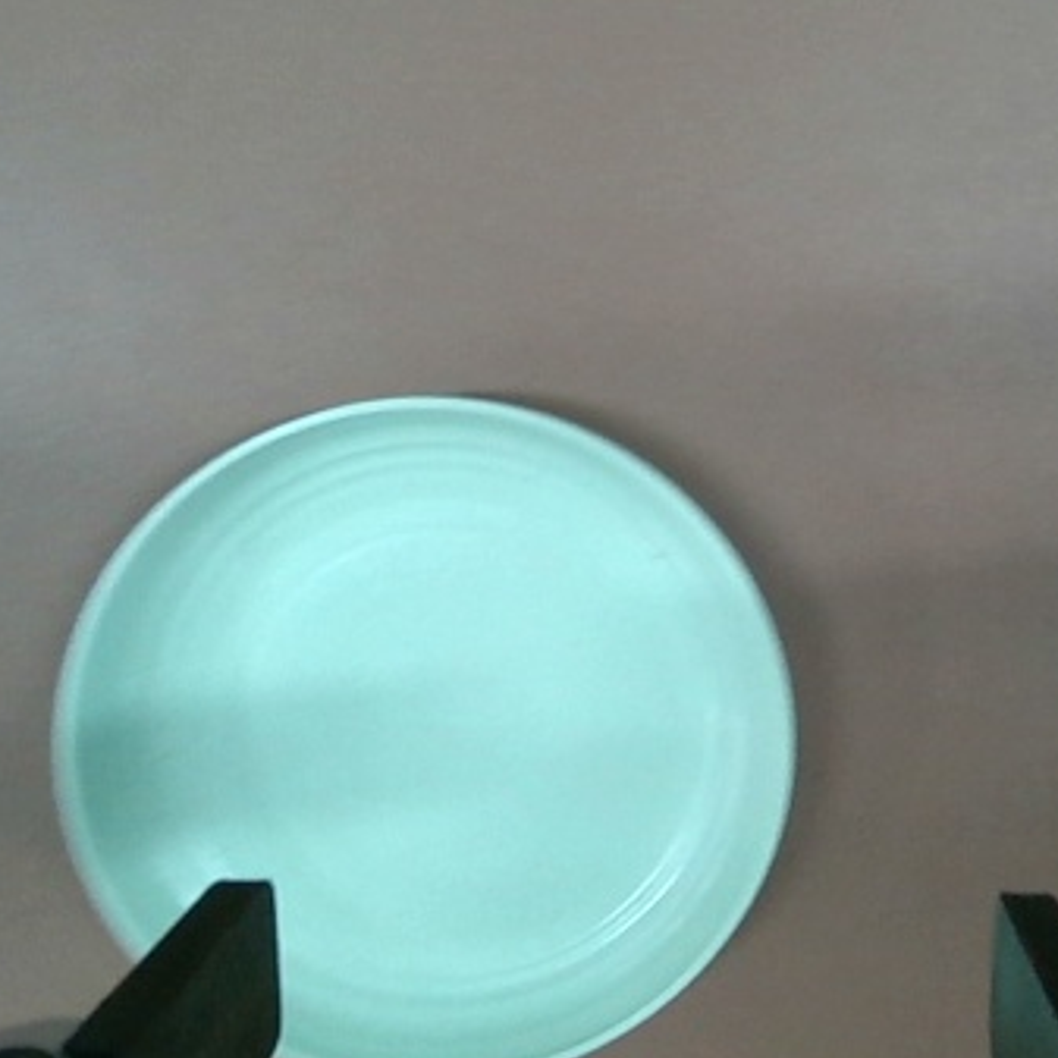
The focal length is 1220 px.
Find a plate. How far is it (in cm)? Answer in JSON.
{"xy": [428, 667], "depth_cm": 35.2}
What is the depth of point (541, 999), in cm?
35.9
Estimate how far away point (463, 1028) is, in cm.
35.6
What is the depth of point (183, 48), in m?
0.324
